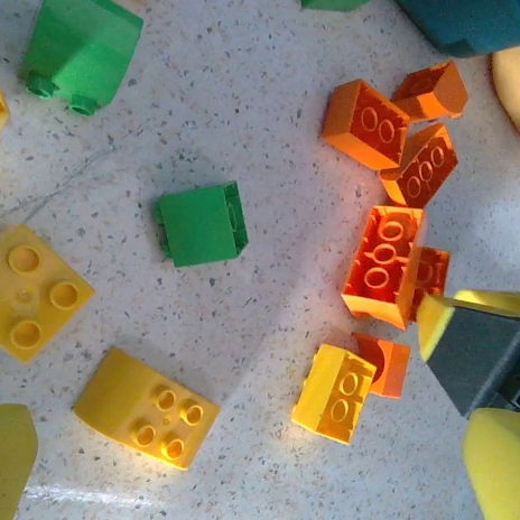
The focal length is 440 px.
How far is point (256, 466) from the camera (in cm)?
24.0
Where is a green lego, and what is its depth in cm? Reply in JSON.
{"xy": [83, 42], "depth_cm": 14.8}
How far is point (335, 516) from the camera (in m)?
0.28
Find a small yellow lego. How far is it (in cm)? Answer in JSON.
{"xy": [327, 409], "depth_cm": 23.7}
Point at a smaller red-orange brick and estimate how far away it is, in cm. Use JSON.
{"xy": [388, 355], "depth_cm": 25.2}
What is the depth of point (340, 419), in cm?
24.5
